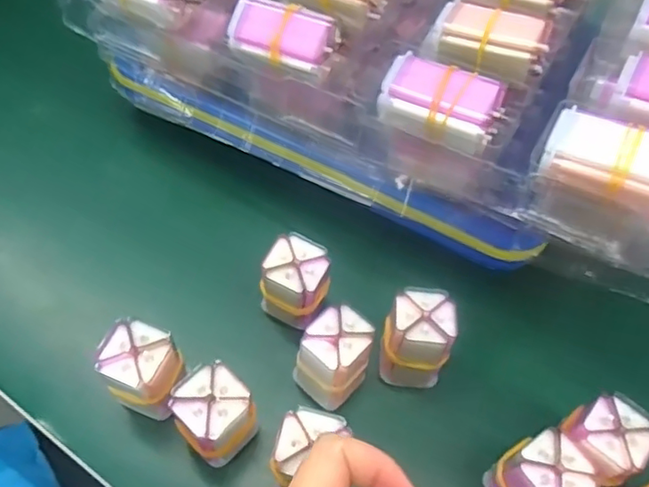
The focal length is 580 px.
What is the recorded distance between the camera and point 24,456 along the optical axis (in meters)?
0.520

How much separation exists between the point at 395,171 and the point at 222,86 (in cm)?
12.6

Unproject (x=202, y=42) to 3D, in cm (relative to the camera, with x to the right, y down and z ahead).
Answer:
(-7.6, -12.6, 36.4)

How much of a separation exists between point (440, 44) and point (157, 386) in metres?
0.240

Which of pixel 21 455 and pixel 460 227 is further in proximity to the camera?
pixel 21 455

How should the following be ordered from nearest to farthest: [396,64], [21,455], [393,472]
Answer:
[393,472], [396,64], [21,455]

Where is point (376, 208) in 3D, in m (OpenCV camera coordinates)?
(0.034, -0.023, 0.377)

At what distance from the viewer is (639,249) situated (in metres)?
0.264

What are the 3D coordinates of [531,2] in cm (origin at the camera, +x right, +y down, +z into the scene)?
(11.9, -13.9, 33.6)

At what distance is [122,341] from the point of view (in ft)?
0.992

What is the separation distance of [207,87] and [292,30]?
0.297 ft

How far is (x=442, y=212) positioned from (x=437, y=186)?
1.7 cm

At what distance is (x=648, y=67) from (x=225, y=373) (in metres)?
0.261

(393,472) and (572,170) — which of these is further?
(572,170)

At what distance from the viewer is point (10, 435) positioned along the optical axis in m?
0.537

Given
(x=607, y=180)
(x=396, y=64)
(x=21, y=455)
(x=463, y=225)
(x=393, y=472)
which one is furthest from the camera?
(x=21, y=455)

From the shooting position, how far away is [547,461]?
28.3 cm

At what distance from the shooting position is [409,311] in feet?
1.033

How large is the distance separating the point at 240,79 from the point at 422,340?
197 millimetres

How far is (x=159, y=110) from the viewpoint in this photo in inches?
16.39

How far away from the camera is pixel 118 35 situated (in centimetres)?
39.1

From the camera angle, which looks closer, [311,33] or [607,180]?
[607,180]

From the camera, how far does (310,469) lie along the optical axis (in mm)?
221
